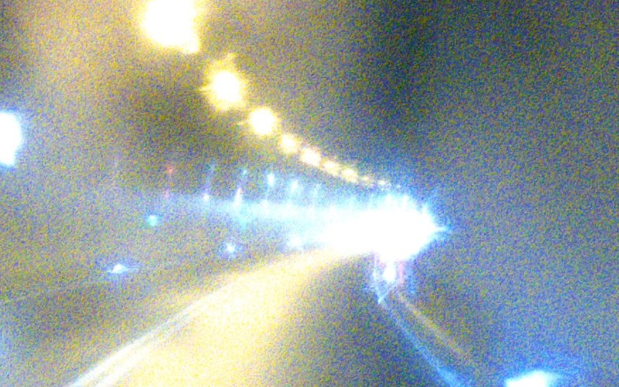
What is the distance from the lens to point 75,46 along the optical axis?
85.7 ft

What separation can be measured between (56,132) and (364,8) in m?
13.7

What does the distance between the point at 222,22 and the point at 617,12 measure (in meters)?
12.1

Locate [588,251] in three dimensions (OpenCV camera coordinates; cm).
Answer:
(301, 60, 1327)

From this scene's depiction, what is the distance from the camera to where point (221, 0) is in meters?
21.1

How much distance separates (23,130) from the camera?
97.2 ft

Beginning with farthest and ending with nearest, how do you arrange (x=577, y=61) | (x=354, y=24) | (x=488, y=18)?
1. (x=354, y=24)
2. (x=488, y=18)
3. (x=577, y=61)

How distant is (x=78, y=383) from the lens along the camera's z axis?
11409mm

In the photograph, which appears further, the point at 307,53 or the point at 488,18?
the point at 307,53

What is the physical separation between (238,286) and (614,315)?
56.9ft

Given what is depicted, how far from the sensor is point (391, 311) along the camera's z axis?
22287mm

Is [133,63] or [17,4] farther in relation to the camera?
[133,63]

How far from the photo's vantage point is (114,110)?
37865mm

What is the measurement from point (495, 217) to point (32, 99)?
12.9 m

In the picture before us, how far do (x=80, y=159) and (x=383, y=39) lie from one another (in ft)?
45.4

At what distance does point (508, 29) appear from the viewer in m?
17.8

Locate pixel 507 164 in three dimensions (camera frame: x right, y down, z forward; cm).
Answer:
(325, -45, 2025)

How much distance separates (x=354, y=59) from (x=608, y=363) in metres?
17.3

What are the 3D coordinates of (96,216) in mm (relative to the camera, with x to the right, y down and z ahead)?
(-6874, 695, 39736)

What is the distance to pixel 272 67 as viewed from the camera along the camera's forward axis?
30.0 meters

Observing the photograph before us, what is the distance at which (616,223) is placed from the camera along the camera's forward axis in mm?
12800

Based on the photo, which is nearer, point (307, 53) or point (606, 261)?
point (606, 261)

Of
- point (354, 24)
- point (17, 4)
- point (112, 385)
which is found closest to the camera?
point (112, 385)
